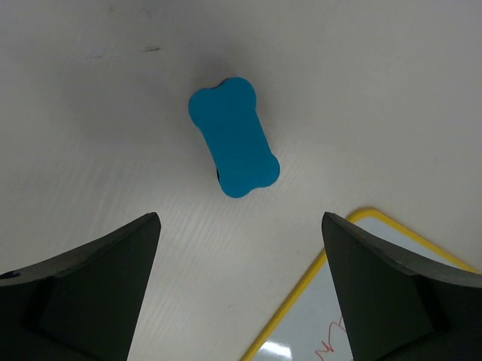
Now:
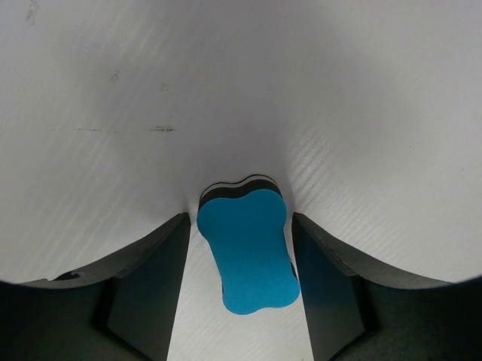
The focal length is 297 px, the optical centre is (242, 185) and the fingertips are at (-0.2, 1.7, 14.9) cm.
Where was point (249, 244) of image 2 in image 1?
[234, 127]
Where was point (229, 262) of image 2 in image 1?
[220, 147]
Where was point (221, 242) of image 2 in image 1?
[210, 128]
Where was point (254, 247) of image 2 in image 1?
[238, 129]
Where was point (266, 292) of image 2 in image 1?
[254, 172]
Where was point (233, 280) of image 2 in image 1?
[225, 163]
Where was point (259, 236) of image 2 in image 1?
[240, 118]
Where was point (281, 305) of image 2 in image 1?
[268, 183]
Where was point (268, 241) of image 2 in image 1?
[247, 123]
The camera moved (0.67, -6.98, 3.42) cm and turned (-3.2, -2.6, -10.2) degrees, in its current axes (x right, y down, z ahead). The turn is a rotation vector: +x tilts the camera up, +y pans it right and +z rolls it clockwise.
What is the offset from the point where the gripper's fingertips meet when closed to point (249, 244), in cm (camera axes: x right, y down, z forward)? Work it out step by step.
Match in image 1: (234, 127)
Lens distortion: small
With the camera's turn undone = (234, 127) rotated by (3.2, 2.6, 10.2) degrees = (259, 110)
Parallax in y = 110 − 244 = -134 px
Pixels from centre = 110 − 185 = -75 px
Depth = (focal length × move down − pixels from centre × move ahead) / parallax = (297 × (-6.98) − (-75) × 3.42) / (-134) = (-2073.06 − (-256.5)) / (-134) = -1816.56 / (-134) = 13.6 cm
Right of the camera = (x − centre x) × depth / focal length = (249 − 242) × 13.6 / 297 = 0.3 cm
Down from the camera = (y − centre y) × depth / focal length = (244 − 185) × 13.6 / 297 = 2.7 cm
Offset = (right, down, depth) − fingertips = (0.3, 2.7, 13.6) − (-0.2, 1.7, 14.9) = (0.5, 1.0, -1.3) cm
Between the fingers? yes
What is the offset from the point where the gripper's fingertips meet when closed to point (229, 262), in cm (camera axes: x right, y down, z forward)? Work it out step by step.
Match in image 1: (220, 147)
Lens distortion: small
With the camera's turn undone = (220, 147) rotated by (3.2, 2.6, 10.2) degrees = (242, 128)
Parallax in y = 128 − 262 = -134 px
Pixels from centre = 128 − 185 = -57 px
Depth = (focal length × move down − pixels from centre × move ahead) / parallax = (297 × (-6.98) − (-57) × 3.42) / (-134) = (-2073.06 − (-194.94)) / (-134) = -1878.12 / (-134) = 14.0 cm
Right of the camera = (x − centre x) × depth / focal length = (229 − 242) × 14.0 / 297 = -0.6 cm
Down from the camera = (y − centre y) × depth / focal length = (262 − 185) × 14.0 / 297 = 3.6 cm
Offset = (right, down, depth) − fingertips = (-0.6, 3.6, 14.0) − (-0.2, 1.7, 14.9) = (-0.4, 1.9, -0.9) cm
Between the fingers? yes
